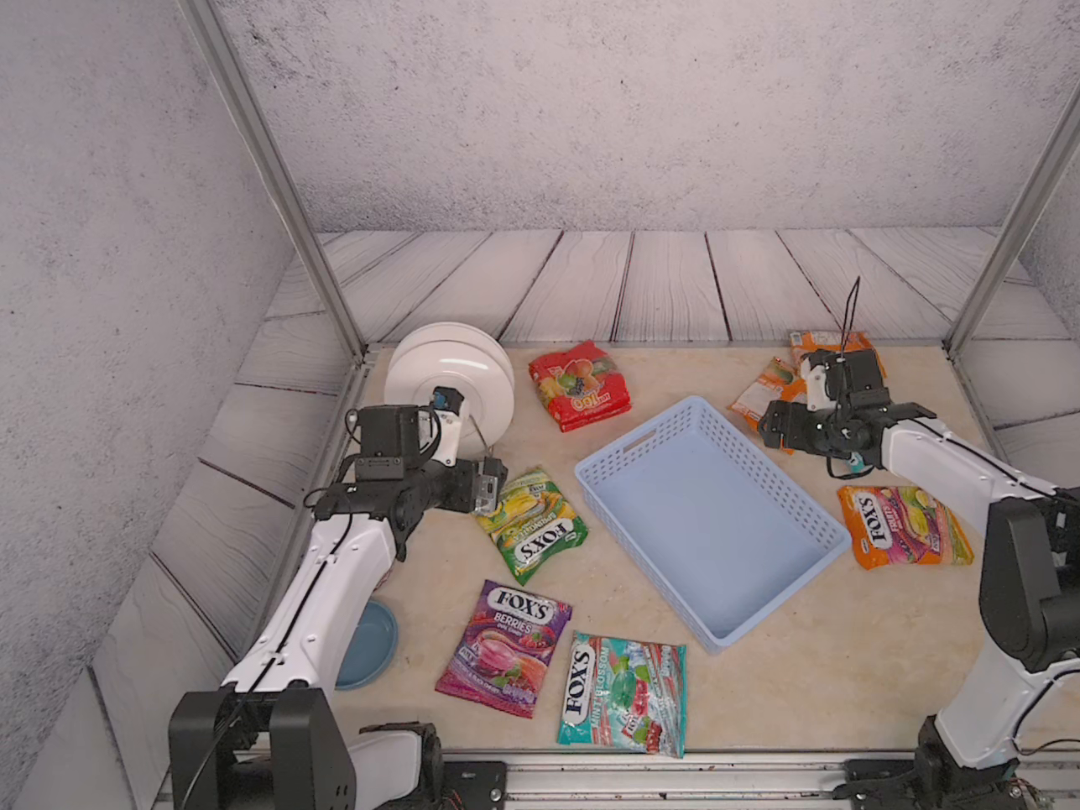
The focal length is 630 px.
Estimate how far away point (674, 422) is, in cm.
104.6
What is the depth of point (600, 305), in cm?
119.5
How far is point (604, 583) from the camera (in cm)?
92.8
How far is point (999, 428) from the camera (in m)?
1.145
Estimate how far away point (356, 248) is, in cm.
110.5
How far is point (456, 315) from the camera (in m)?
1.210
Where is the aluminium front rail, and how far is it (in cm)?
(721, 800), 75.5 cm
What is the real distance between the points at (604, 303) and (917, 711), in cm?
80.4
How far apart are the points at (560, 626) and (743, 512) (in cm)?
34.1
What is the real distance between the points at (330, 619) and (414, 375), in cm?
53.3
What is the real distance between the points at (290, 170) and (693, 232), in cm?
64.8
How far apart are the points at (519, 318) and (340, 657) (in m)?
0.813
